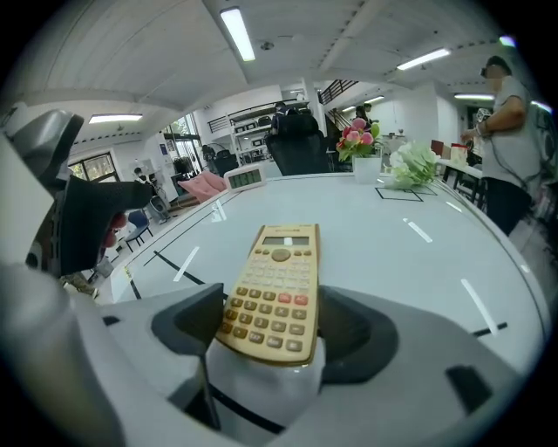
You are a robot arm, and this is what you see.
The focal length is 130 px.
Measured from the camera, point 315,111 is 251.2 cm away.
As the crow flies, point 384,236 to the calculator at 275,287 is 15.5 cm.
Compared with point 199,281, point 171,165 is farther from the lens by 366.0 cm.
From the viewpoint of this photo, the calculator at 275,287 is 10.9 cm away.
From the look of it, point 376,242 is 13.9 cm from the camera.
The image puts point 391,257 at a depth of 11.4 cm.
